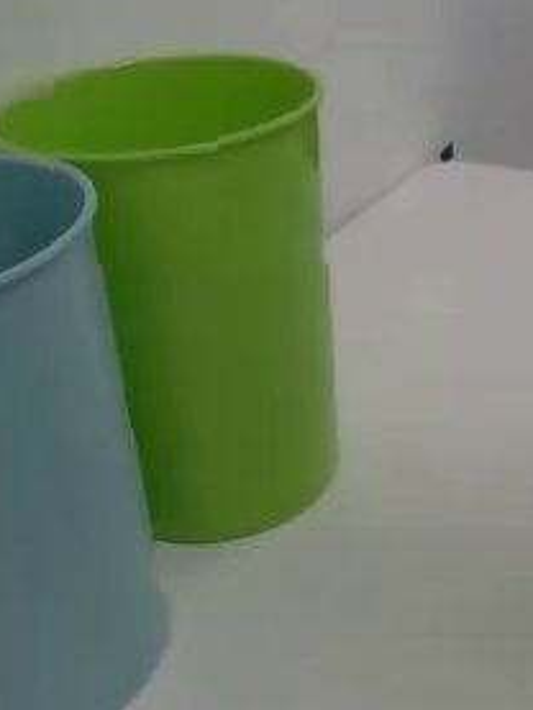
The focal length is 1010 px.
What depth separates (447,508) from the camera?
55.9 centimetres

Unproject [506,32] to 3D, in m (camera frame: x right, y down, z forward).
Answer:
(0.269, -0.360, 1.138)

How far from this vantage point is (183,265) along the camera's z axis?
0.470 m

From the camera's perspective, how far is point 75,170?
0.434 meters

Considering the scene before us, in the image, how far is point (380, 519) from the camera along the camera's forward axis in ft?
1.834

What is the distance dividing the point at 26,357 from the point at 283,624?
0.209 m

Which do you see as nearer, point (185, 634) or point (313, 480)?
point (185, 634)

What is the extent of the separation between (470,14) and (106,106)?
1.929 ft

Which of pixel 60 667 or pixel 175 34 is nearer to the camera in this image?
pixel 60 667

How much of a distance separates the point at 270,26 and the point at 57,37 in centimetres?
21.6

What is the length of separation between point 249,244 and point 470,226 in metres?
0.452

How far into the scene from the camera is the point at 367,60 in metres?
0.887

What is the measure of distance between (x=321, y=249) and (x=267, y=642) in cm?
20.2

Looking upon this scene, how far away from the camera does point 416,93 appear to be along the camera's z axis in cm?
97.9

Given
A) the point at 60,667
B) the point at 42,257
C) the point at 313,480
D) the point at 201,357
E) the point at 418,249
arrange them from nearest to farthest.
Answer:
the point at 42,257 < the point at 60,667 < the point at 201,357 < the point at 313,480 < the point at 418,249

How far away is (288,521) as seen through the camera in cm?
56.5

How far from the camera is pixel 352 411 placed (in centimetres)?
65.5

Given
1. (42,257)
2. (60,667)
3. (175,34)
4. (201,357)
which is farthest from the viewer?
(175,34)

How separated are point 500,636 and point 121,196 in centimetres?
27.0

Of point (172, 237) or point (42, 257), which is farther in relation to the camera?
point (172, 237)

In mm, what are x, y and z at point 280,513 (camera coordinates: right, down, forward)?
(8, 90, 561)

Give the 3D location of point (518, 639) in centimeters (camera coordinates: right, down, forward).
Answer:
(12.1, 13.7, 46.8)

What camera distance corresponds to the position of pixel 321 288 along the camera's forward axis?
0.536 metres
